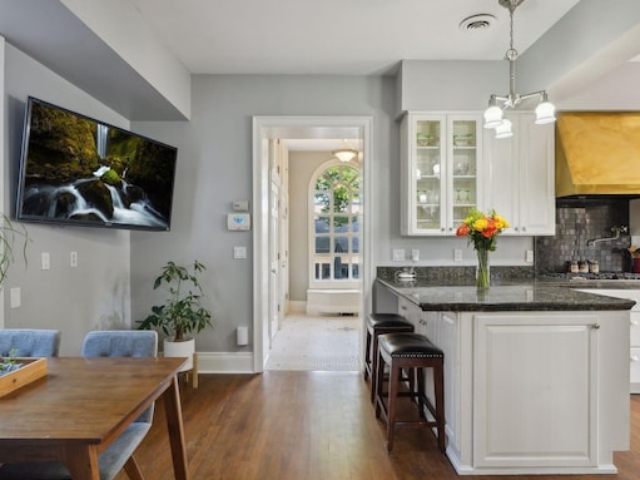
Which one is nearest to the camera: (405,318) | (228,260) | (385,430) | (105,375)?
(105,375)

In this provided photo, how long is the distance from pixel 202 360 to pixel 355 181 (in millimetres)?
4545

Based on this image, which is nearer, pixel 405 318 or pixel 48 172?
pixel 48 172

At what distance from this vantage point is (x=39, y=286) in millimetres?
2484

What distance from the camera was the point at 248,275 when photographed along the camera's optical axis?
12.1ft

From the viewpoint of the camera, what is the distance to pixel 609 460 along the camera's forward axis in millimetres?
2123

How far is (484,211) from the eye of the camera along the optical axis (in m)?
3.44

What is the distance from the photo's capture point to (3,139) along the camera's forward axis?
2.16 meters

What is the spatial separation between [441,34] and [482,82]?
716 mm

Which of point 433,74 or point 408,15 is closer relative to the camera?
point 408,15

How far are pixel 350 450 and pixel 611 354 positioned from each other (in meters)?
1.51

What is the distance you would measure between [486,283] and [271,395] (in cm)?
184

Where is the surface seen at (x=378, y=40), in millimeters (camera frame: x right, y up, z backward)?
(448, 1517, -3046)

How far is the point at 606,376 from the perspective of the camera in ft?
6.89

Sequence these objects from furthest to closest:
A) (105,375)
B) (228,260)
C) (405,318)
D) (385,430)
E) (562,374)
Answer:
(228,260), (405,318), (385,430), (562,374), (105,375)

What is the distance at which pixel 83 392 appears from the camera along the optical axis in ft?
4.43

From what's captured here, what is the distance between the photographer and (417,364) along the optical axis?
89.5 inches

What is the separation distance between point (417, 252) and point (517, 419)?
70.4 inches

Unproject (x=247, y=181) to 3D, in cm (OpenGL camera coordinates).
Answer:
(-67, 54, -368)

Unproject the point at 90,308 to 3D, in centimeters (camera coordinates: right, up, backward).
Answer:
(-174, -52, -305)

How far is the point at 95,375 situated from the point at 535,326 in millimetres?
2064

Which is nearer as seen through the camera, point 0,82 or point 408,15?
point 0,82

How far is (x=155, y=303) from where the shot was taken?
3.68 metres
